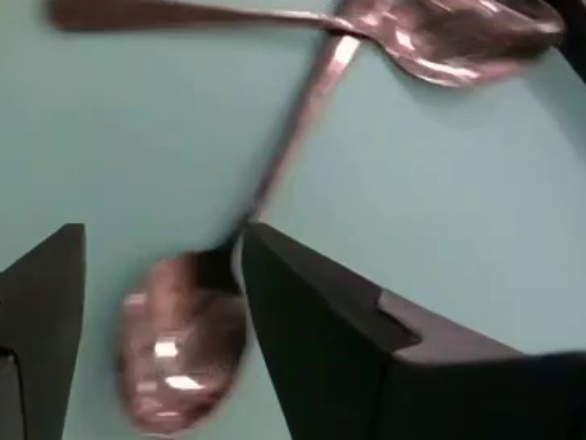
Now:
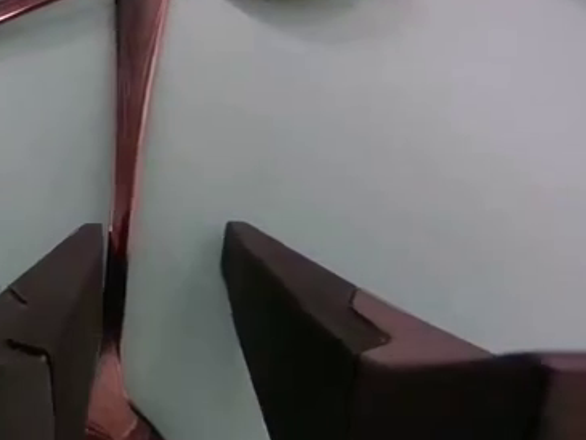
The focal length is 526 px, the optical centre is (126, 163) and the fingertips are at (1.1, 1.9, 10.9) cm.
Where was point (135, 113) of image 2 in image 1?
[302, 119]
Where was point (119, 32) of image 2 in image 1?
[316, 62]
